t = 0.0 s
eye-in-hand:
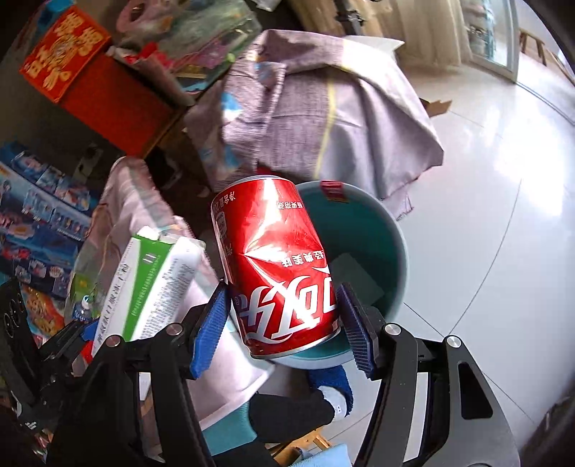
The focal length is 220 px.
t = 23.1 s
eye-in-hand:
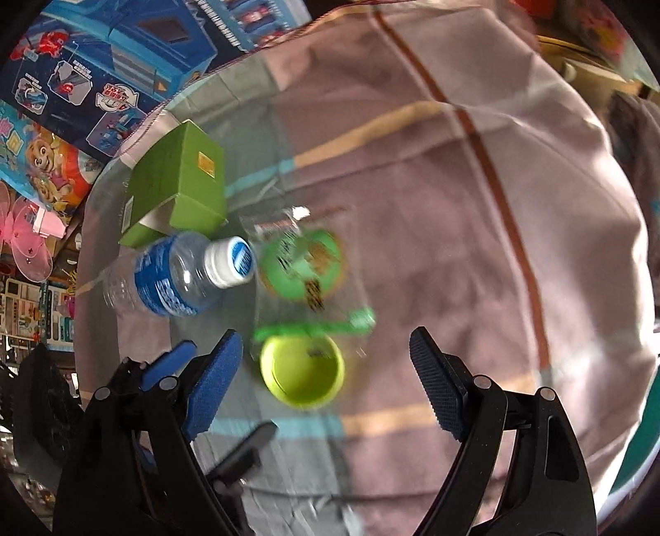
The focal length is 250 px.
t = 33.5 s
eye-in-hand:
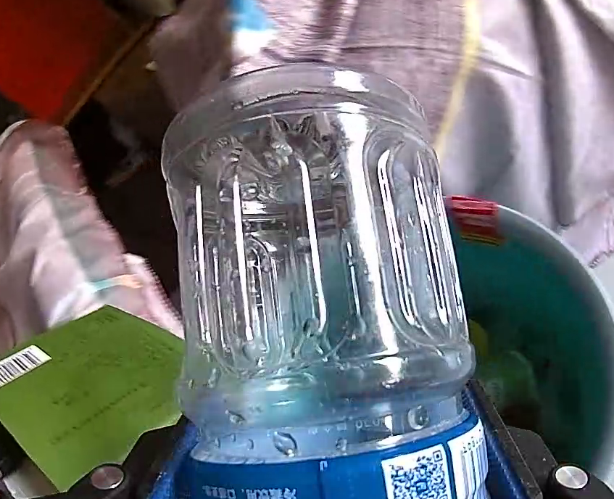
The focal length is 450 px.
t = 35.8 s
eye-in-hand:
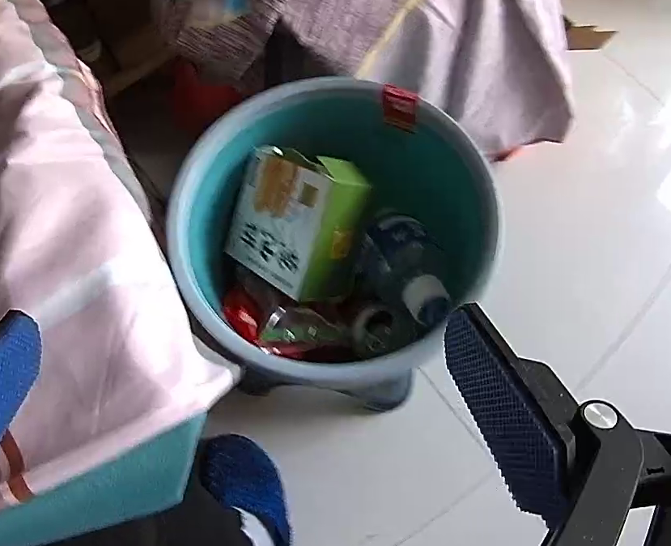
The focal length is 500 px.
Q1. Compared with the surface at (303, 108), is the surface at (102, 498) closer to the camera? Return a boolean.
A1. true

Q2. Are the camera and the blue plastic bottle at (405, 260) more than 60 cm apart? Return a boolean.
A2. false

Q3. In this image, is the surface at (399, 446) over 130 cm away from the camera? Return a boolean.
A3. false

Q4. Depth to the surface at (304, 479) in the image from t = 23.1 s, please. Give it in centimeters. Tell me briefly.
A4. Somewhere near 14.1 cm.

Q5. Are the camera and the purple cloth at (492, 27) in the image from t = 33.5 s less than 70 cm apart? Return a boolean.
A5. true

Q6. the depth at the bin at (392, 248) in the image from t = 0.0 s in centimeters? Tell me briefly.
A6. I'd estimate 23.4 cm.

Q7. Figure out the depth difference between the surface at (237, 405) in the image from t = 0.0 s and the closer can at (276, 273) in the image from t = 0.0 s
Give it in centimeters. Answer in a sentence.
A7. The surface at (237, 405) in the image from t = 0.0 s sits 6.1 cm further back.

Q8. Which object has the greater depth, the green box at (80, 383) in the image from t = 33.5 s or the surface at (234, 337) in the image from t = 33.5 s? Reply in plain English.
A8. Probably the green box at (80, 383) in the image from t = 33.5 s.

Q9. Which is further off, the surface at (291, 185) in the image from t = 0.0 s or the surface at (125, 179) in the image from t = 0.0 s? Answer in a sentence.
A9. The surface at (125, 179) in the image from t = 0.0 s is the farther one.

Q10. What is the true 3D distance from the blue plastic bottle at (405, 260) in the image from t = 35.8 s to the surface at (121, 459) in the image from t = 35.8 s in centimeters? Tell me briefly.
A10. I get 24.4 cm.

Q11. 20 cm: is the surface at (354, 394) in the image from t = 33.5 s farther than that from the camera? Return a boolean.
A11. false

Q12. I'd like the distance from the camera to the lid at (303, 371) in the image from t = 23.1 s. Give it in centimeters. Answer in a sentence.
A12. The camera is 16.1 cm from the lid at (303, 371) in the image from t = 23.1 s.

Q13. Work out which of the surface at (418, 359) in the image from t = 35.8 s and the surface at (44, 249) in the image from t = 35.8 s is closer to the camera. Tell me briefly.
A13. the surface at (44, 249) in the image from t = 35.8 s

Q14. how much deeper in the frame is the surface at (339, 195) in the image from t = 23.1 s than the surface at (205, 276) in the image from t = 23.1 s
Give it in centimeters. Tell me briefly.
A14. Roughly 2.4 cm.

